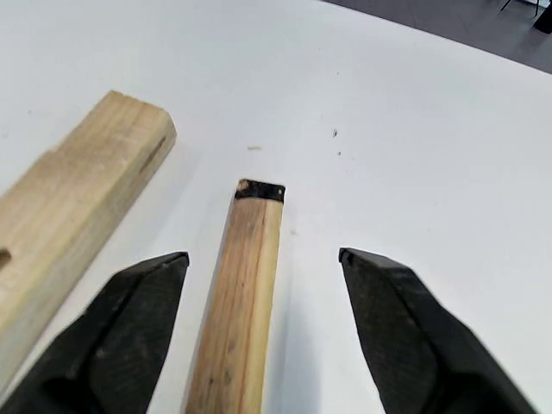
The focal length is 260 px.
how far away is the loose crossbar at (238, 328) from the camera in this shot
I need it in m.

Roughly 0.104 meters

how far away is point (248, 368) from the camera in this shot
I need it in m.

Roughly 0.098 meters

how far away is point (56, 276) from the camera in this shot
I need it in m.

Roughly 0.105 meters

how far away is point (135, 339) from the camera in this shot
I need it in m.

Roughly 0.065 meters

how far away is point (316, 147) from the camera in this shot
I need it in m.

Roughly 0.179 meters

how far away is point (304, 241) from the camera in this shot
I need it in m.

Roughly 0.145 meters

